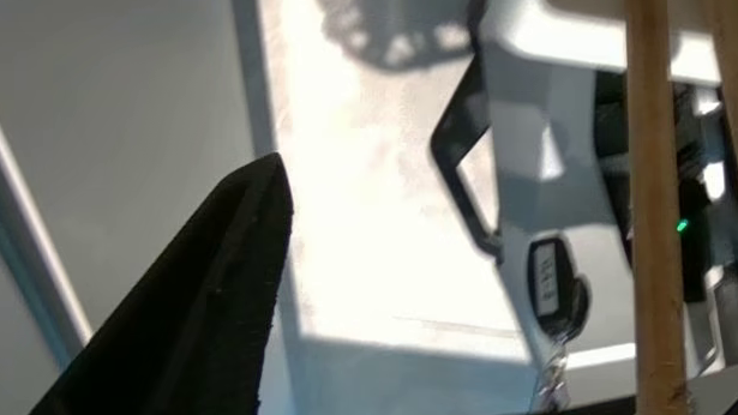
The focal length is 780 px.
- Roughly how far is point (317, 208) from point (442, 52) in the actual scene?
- 28.1 cm
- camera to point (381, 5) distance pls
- 79.0 cm
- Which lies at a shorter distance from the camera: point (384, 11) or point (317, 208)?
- point (384, 11)
